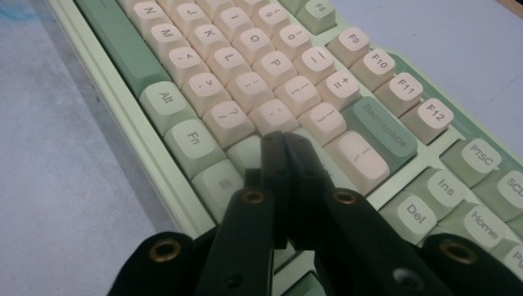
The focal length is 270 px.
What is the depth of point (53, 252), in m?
0.105
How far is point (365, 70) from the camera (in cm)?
13.8
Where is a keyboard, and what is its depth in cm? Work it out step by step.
Pixel: (216, 72)
Opposite edges: (105, 99), (506, 149)
Apparent size = √((506 − 105)² + (149 − 99)²) = 404 px
Actual size ≈ 19.5 cm
Depth = focal length × actual size ÷ apparent size = 270 × 19.5 ÷ 404 = 13.0 cm
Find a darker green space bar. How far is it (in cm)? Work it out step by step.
Pixel: (142, 72)
Opposite edges: (106, 50), (136, 31)
Apparent size = √((136 − 106)² + (50 − 31)²) = 36 px
Actual size ≈ 1.7 cm
Depth = focal length × actual size ÷ apparent size = 270 × 1.7 ÷ 36 = 12.8 cm
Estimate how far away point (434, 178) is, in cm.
11.3
